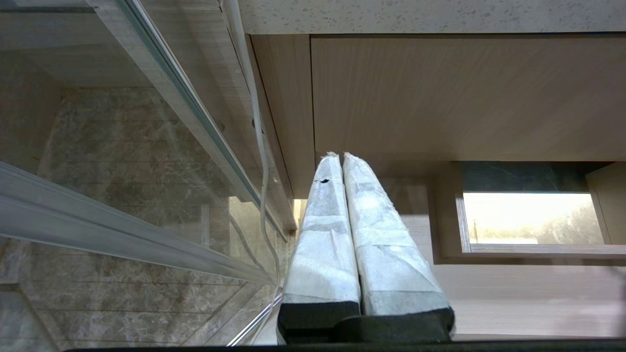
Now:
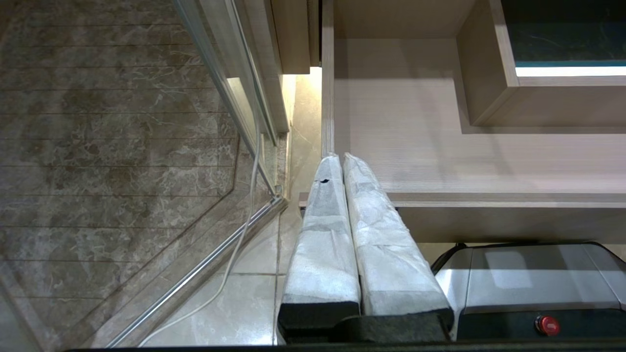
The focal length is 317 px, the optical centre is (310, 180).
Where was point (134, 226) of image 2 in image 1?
[170, 310]
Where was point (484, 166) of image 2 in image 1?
[450, 293]
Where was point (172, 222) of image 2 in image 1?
[202, 307]
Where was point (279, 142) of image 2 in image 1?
[289, 238]
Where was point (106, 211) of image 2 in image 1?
[147, 297]
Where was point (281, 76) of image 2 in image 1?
[291, 199]
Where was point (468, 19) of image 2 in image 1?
[441, 175]
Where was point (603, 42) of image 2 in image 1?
[548, 180]
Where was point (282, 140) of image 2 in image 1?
[292, 235]
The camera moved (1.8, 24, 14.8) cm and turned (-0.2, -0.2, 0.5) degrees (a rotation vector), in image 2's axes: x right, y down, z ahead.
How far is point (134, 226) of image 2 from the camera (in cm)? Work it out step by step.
Same point in image 1: (170, 310)
Lens distortion: small
Corrected for the turn = (170, 310) rotated by (0.2, 0.2, -0.5) degrees = (173, 310)
Disparity in y = 310 − 226 = 84 px
Pixels from centre = 310 − 180 = 130 px
Depth = (focal length × move down − pixels from centre × move ahead) ÷ disparity = (317 × 24 − 130 × 14.8) ÷ 84 = (7608 − 1924) ÷ 84 = 5684 ÷ 84 = 67.7 cm
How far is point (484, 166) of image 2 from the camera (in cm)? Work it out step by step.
Same point in image 1: (450, 293)
Lens distortion: small
Corrected for the turn = (450, 293) rotated by (0.2, 0.2, -0.5) degrees = (452, 291)
Disparity in y = 291 − 166 = 125 px
Pixels from centre = 291 − 180 = 111 px
Depth = (focal length × move down − pixels from centre × move ahead) ÷ disparity = (317 × 24 − 111 × 14.8) ÷ 125 = (7608 − 1642.8) ÷ 125 = 5965.2 ÷ 125 = 47.7 cm
